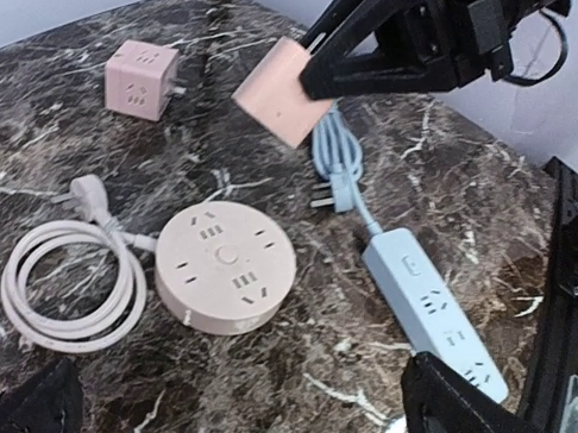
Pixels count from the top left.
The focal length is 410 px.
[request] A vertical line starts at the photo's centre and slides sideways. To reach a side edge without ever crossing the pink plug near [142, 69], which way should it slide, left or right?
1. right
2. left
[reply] 1
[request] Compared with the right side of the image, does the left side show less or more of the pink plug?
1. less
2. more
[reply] 2
